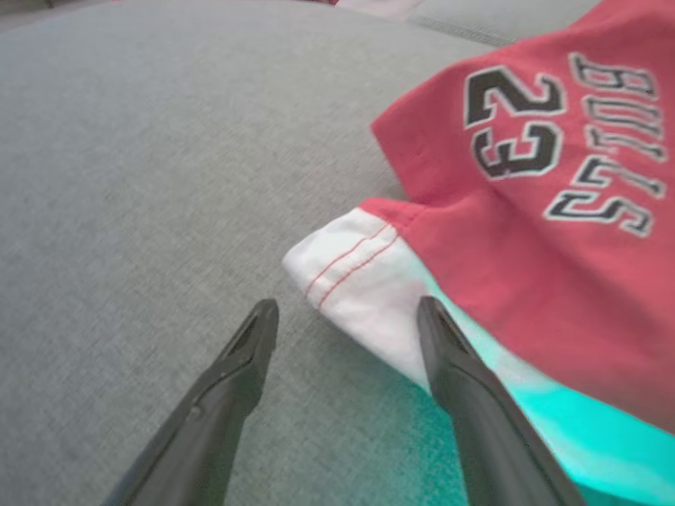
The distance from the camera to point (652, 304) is 8 centimeters.
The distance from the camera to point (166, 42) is 28 centimeters.
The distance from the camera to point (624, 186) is 9 centimeters.
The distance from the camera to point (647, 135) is 10 centimeters.
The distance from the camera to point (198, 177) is 17 centimeters.
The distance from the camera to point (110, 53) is 26 centimeters.
